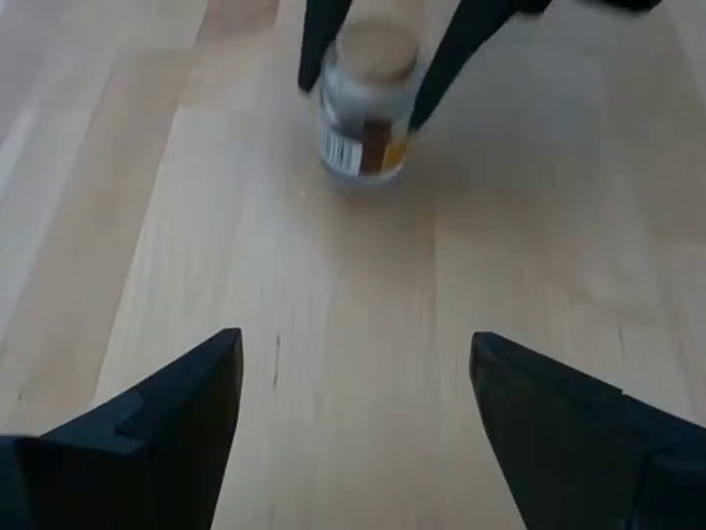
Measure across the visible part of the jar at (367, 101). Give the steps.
Actual size ~ 3.5 cm
Opposite edges: (319, 97), (413, 106)
Size in pixels = sqrt((413 - 319)**2 + (106 - 97)**2) = 94 px
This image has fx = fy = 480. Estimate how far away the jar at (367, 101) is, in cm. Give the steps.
Distance from the camera = focal length * actual size / size in pixels = 480 * 3.5 / 94 = 17.9 cm
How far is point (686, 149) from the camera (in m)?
0.233
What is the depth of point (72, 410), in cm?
19.4
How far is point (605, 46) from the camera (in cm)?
26.9
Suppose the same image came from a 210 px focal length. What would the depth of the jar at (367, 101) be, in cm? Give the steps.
Distance from the camera = focal length * actual size / size in pixels = 210 * 3.5 / 94 = 7.8 cm
